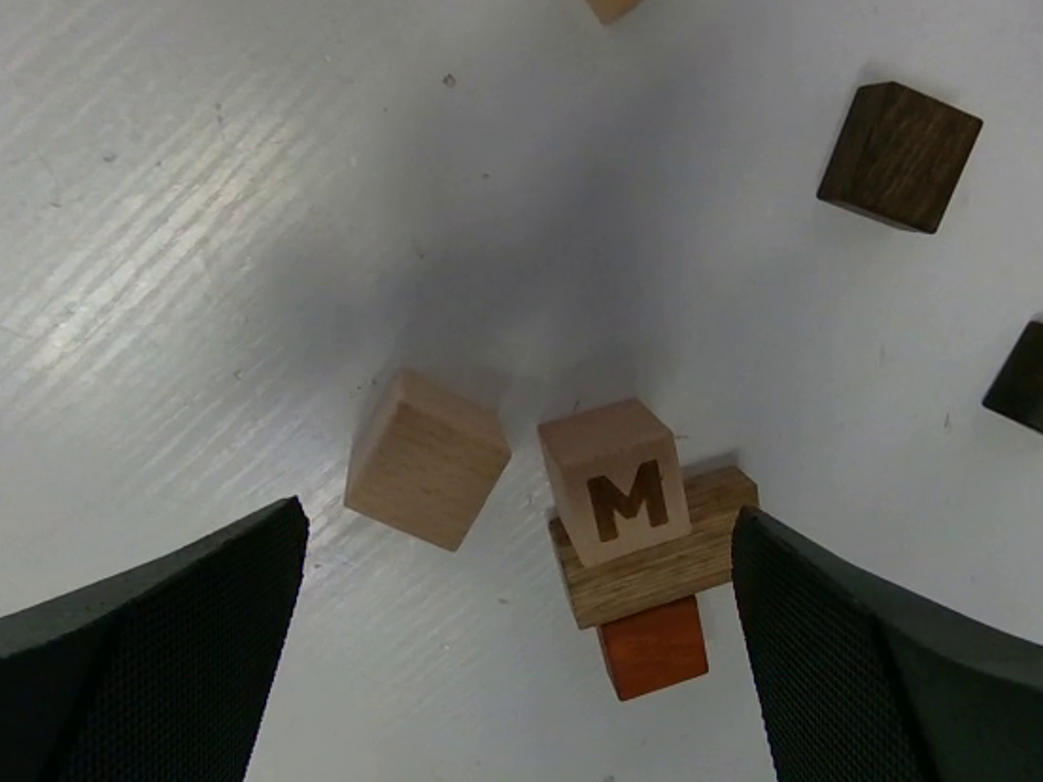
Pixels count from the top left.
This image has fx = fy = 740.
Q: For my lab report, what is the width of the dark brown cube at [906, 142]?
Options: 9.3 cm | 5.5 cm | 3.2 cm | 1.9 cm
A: 3.2 cm
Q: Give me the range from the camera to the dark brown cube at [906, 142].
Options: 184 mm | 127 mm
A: 184 mm
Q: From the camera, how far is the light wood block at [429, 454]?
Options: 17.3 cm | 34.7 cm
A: 17.3 cm
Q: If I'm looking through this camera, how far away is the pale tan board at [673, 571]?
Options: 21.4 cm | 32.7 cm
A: 21.4 cm
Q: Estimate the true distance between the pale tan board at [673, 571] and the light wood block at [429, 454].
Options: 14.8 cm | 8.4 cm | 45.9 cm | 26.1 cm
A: 8.4 cm
